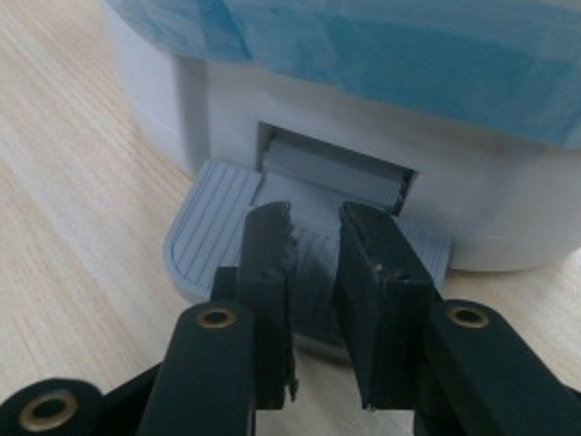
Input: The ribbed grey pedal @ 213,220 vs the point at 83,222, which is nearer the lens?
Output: the ribbed grey pedal @ 213,220
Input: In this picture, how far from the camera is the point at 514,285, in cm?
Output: about 13.3 centimetres
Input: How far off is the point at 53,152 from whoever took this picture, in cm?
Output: about 14.5 centimetres
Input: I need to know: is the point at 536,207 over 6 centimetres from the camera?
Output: yep
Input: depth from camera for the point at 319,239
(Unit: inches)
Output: about 3.9 inches
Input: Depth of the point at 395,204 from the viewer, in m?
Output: about 0.100 metres
